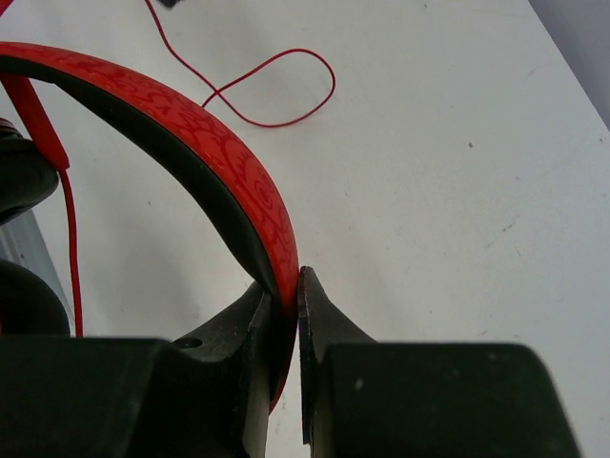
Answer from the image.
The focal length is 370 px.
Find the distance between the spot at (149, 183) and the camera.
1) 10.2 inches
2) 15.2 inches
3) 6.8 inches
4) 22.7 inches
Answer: 2)
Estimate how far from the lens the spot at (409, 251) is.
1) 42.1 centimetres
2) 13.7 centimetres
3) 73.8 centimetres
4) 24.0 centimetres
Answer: 1)
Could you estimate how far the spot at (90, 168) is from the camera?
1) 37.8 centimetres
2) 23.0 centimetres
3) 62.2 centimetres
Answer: 1)
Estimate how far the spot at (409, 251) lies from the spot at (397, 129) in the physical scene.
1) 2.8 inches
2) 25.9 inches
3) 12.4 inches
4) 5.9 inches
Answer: 4)
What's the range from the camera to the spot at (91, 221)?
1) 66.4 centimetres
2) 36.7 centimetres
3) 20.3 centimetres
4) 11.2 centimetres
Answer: 2)
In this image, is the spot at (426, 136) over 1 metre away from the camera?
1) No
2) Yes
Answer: 1)
